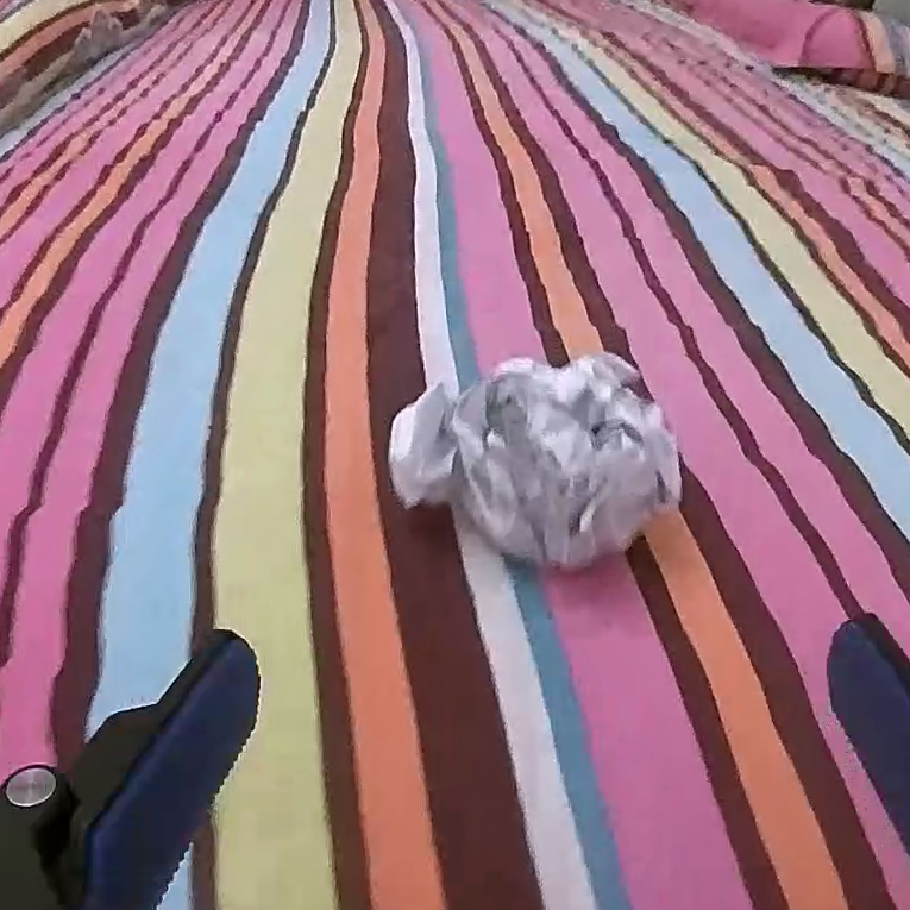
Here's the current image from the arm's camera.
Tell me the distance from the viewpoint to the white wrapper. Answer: Approx. 18.9cm.
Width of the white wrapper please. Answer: Approx. 7.4cm.
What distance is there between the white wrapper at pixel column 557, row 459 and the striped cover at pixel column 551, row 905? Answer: Approx. 11.2cm.
